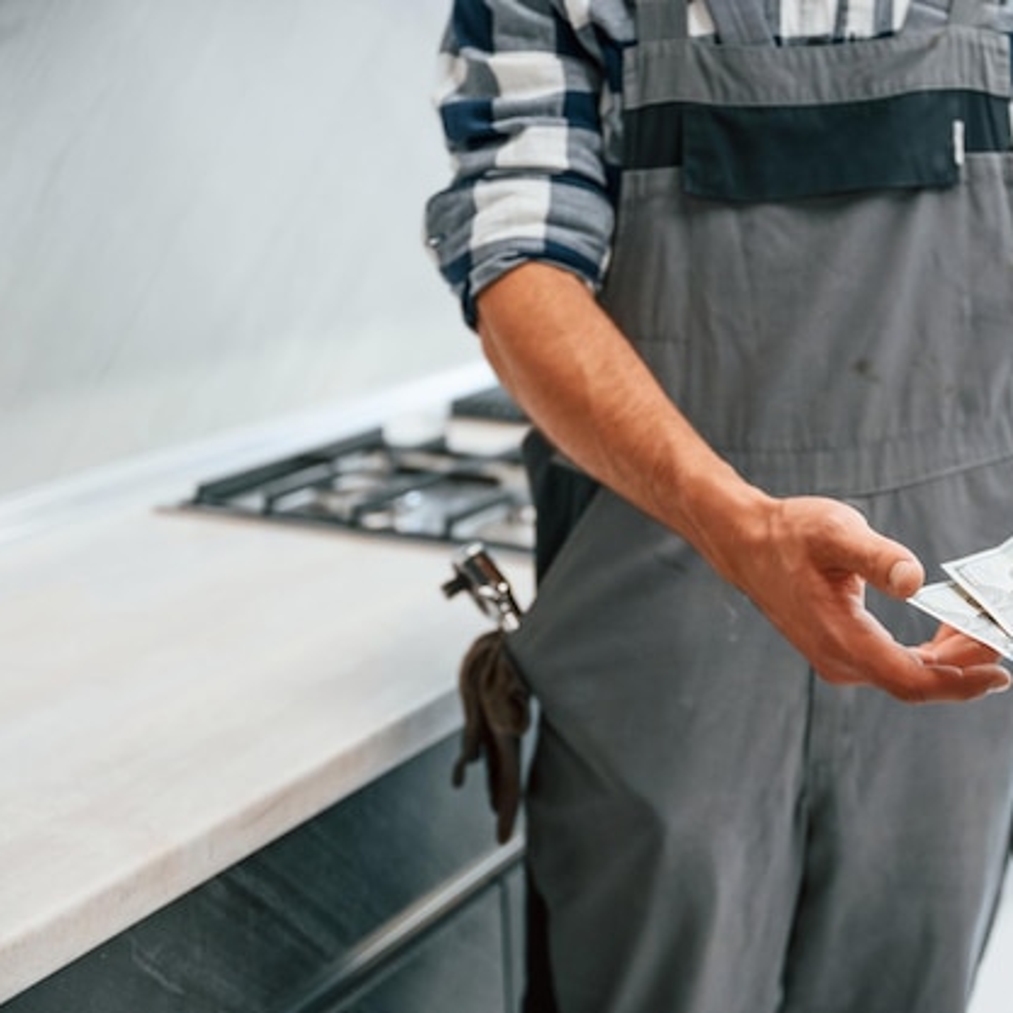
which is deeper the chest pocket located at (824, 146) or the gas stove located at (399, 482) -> the gas stove
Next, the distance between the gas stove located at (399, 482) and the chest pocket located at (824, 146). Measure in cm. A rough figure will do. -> 72 centimeters
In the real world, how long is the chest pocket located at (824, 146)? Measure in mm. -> 191 millimeters
